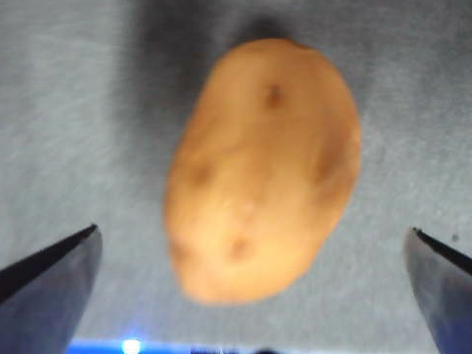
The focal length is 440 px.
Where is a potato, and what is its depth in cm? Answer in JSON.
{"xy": [263, 175], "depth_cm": 13.2}
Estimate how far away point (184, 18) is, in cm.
17.1
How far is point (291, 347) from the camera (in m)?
0.22
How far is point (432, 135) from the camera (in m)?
0.19
